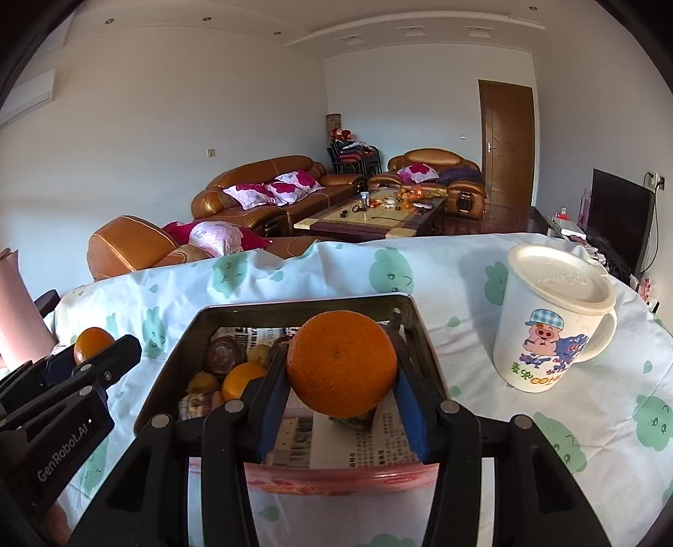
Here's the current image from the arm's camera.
Along the viewing direction, how far away is the spot at x=282, y=122? Approx. 308.1 cm
what depth is the spot at x=367, y=268 at Approx. 26.0 cm
Between the spot at x=295, y=110 and the spot at x=282, y=122, what's the distance? Approx. 37.3 cm
Please determine how far apart the spot at x=367, y=268 and the spot at x=393, y=142 are. Approx. 430.3 cm
Is the spot at x=264, y=333 nearer than 12 cm to the camera or not? Return a boolean. False
Quick one: depth of the spot at x=545, y=272? Approx. 14.7 cm
